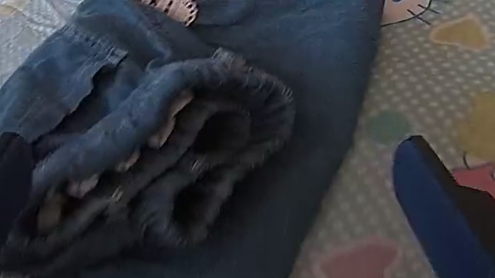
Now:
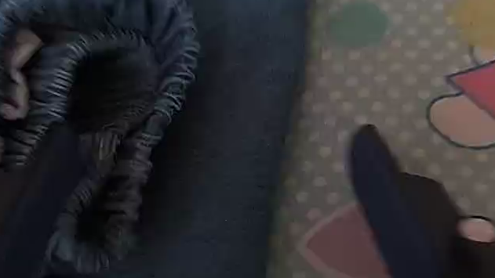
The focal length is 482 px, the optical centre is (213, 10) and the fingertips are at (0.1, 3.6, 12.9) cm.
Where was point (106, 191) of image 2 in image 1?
[190, 200]
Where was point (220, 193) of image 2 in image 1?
[268, 220]
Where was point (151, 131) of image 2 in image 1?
[236, 171]
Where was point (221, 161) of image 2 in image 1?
[273, 199]
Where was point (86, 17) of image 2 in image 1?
[226, 89]
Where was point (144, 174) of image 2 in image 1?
[225, 196]
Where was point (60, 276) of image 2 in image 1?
[135, 252]
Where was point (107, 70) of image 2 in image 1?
[218, 126]
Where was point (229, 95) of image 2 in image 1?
[288, 160]
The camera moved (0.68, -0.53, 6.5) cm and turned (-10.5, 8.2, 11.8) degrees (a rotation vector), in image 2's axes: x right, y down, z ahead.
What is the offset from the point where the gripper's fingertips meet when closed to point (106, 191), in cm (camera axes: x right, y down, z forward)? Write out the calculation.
In image 1: (190, 200)
Lens distortion: large, but it mostly cancels out here
Without the rotation = (190, 200) rotated by (10.5, -8.2, -11.8) degrees = (153, 113)
Disparity in y = 113 - 191 = -78 px
Pixels from centre = 113 - 10 = 103 px
Depth = (focal length · move down - pixels from centre · move ahead) / disparity = (482 · (-0.53) - 103 · 6.5) / (-78) = (-255.46 - 669.5) / (-78) = -924.96 / (-78) = 11.9 cm
Right of the camera ≈ -2.8 cm
Down from the camera ≈ 4.8 cm
Offset = (right, down, depth) - fingertips = (-2.8, 4.8, 11.9) - (0.1, 3.6, 12.9) = (-2.9, 1.2, -1.0) cm
Between the fingers? maybe
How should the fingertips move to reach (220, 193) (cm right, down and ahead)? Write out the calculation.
In image 1: (268, 220)
Lens distortion: too large to triangulate
Estimated depth ≈ 12.9 cm
Right of the camera ≈ 0.2 cm
Down from the camera ≈ 5.2 cm
Offset = (right, down, depth) - fingertips = (0.2, 5.2, 12.9) - (0.1, 3.6, 12.9) = (0.1, 1.6, 0.0) cm
Between the fingers? maybe
